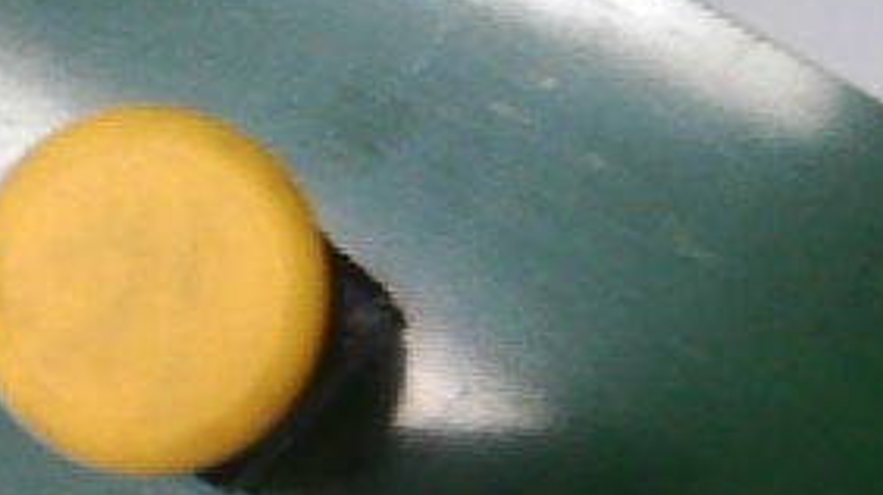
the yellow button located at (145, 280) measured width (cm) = 3
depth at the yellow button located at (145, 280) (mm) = 131
